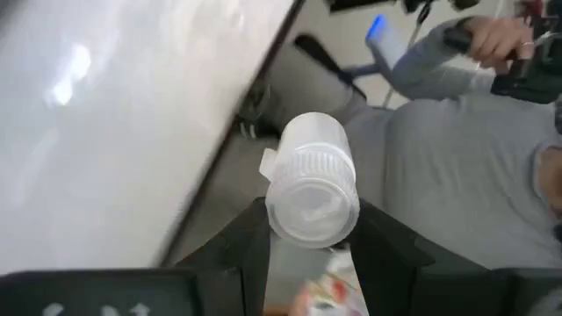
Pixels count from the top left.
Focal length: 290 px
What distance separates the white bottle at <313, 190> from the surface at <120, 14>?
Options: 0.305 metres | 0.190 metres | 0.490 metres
0.305 metres
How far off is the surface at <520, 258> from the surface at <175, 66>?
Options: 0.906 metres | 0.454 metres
0.454 metres
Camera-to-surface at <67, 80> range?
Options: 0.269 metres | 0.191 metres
0.269 metres
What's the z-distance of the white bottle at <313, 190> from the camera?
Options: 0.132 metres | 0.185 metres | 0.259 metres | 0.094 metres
0.094 metres
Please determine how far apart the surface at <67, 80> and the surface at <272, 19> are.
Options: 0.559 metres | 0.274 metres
0.274 metres
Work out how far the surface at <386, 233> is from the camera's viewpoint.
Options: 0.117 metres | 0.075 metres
0.075 metres
